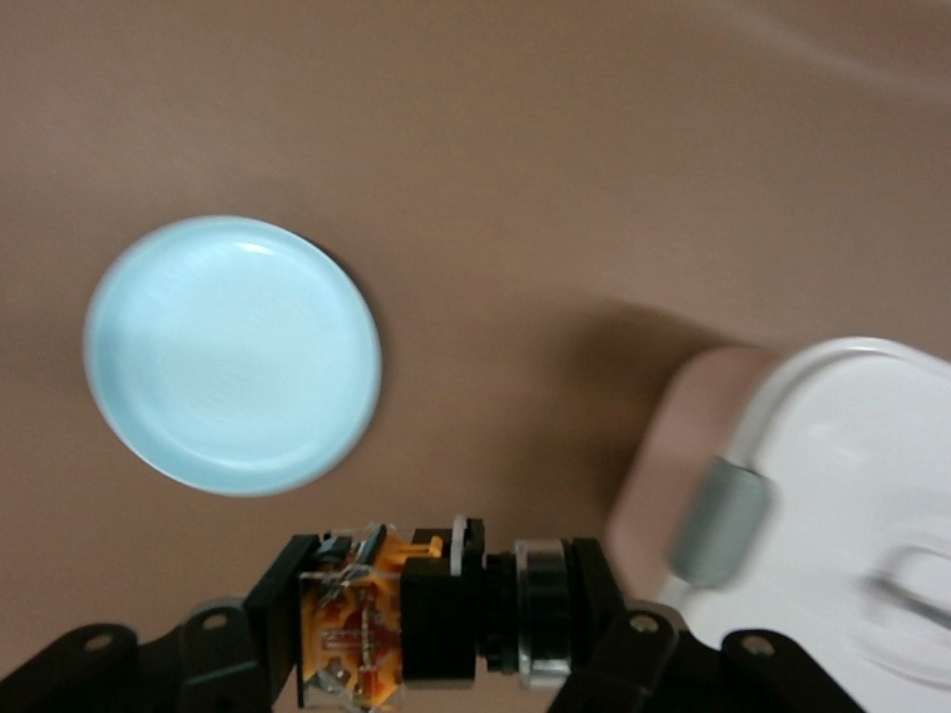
(1) how wide would u say the blue plate at <231, 355> is
Give it in centimetres. Just the number.
Solution: 19.0
(2) How long would a straight line from the blue plate at <231, 355> to the orange switch at <373, 615> be in centimetres? Just the number.
Solution: 30.3
